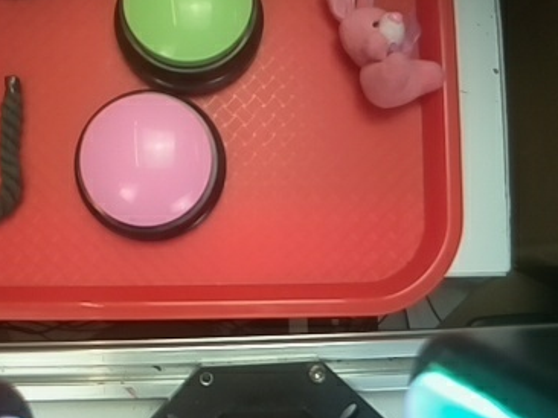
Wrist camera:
> What's the z-distance of the small pink plush toy near 381,48 from the camera? Roughly is fine.
29 centimeters
> Which is more close to camera, the pink-topped button near 147,156 or the spot at 538,90?
the pink-topped button near 147,156
> Depth of the green button near 192,2 from the viewer? Roughly is fine.
27 centimeters
> How far off is the spot at 209,257 from whoever took this picture? Roughly is fine.
29 centimeters
> depth from camera for the spot at 174,162
Roughly is fine.
27 centimeters
